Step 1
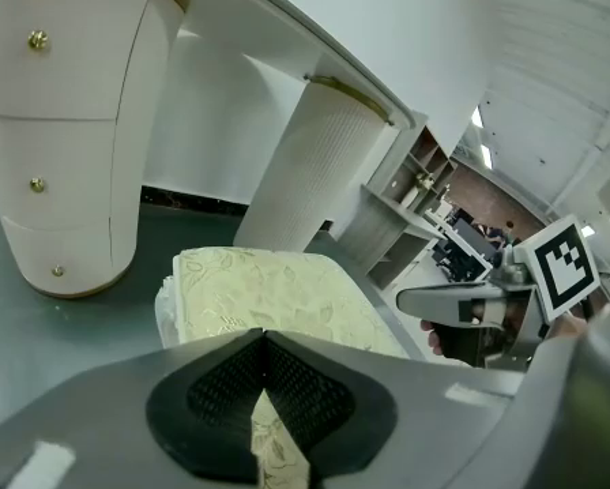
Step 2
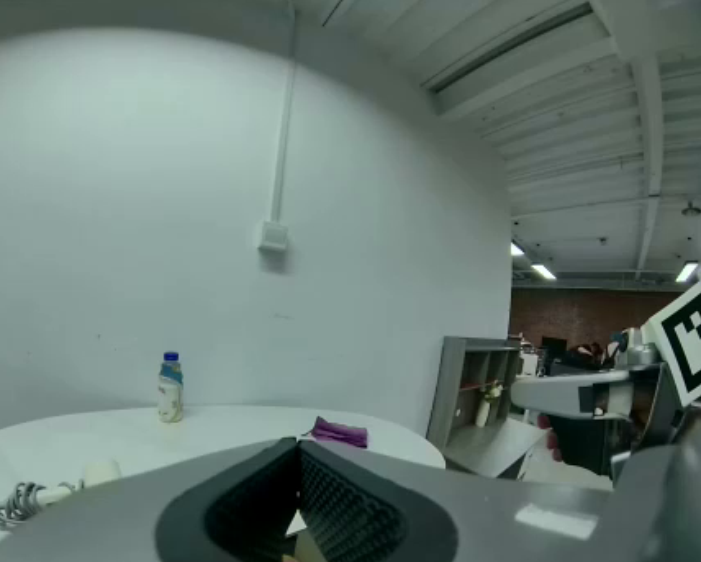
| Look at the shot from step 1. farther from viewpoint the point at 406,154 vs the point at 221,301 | The point at 406,154 |
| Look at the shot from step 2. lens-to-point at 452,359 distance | 132.3 cm |
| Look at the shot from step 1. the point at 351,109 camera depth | 50.7 cm |
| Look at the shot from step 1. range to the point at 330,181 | 64.0 cm |
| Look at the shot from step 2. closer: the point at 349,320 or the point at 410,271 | The point at 349,320 |
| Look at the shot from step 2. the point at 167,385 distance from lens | 50.6 cm |
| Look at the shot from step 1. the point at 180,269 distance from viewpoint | 17.8 cm |
